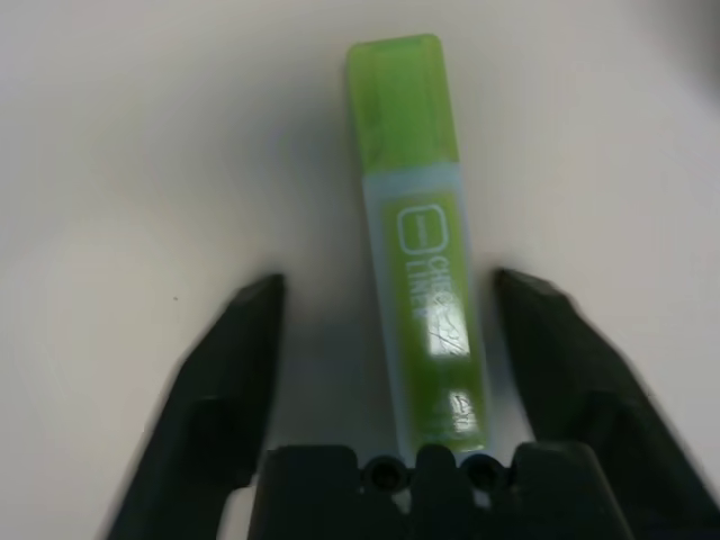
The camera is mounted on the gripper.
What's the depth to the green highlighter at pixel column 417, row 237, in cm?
About 11.7 centimeters from the camera.

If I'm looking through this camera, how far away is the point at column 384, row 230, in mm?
That's 118 millimeters.

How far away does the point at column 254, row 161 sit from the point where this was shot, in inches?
Looks like 4.9 inches.

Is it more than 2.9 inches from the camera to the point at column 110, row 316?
yes

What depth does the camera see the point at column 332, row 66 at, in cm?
12.5 centimeters.

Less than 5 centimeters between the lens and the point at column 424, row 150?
no

